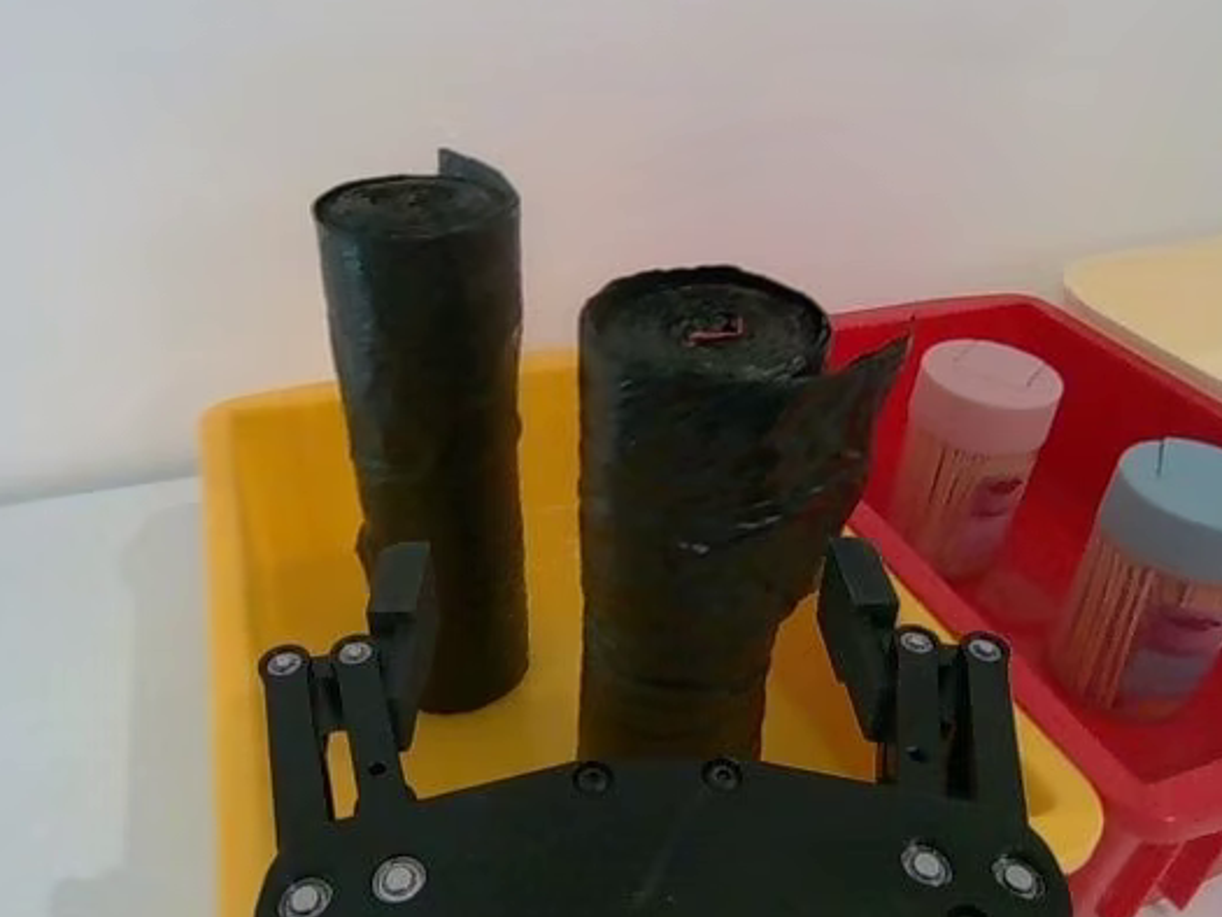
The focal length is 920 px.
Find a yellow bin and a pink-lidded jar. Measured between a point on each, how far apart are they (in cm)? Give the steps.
Yellow bin: at (278, 475), depth ≈ 33.2 cm
Pink-lidded jar: at (985, 399), depth ≈ 31.8 cm
Difference across the image ≈ 25.2 cm
Depth difference = 33.2 - 31.8 = 1.4 cm
Total distance = √(difference across the image² + depth difference²) = √(25.2² + 1.4²) = 25.2 cm
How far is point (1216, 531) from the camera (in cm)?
25.9
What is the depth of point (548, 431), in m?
0.36
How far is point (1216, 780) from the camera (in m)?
0.20
